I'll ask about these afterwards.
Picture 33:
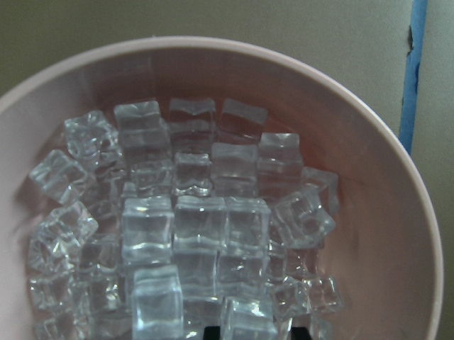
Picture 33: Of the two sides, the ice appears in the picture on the left.
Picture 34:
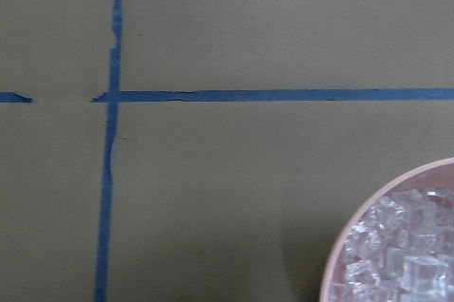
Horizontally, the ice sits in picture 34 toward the right.
